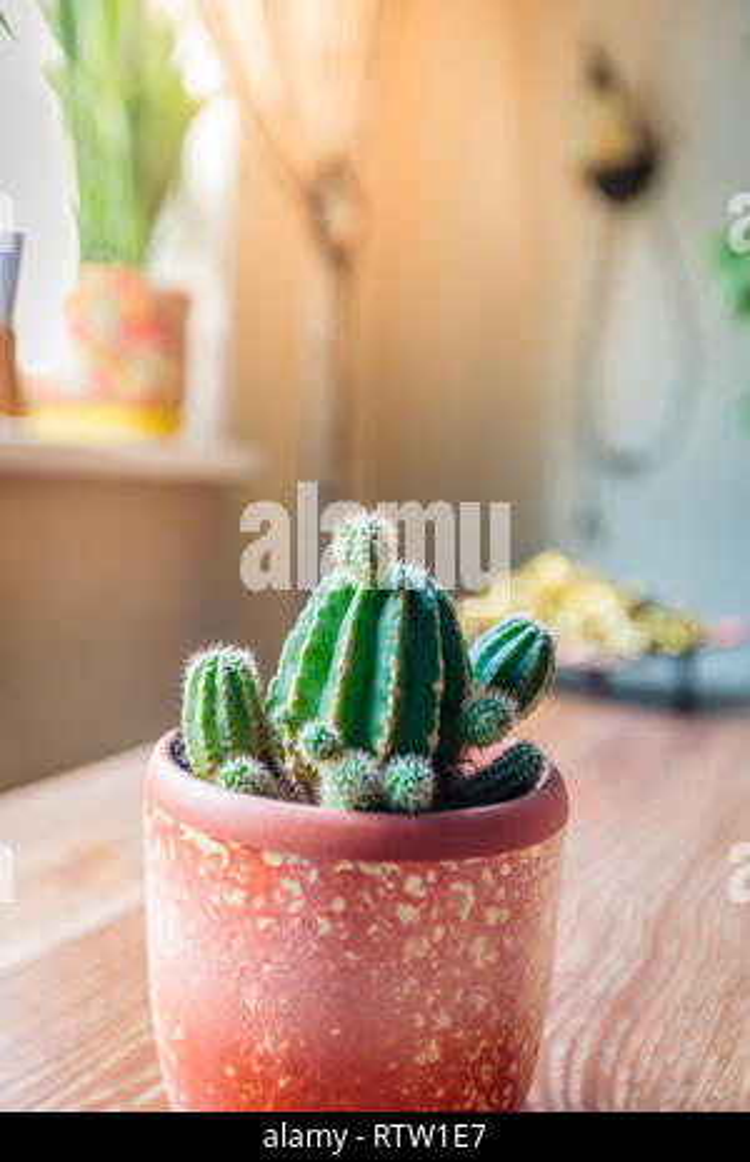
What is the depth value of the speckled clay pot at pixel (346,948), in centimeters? 44.0 cm
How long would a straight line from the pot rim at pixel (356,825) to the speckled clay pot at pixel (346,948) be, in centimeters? 3.3 cm
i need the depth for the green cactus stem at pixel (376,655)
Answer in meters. 0.455 m
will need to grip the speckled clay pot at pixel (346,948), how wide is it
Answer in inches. 4.2 in
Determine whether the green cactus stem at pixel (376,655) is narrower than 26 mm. no
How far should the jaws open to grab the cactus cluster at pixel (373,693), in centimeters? 10.3 cm
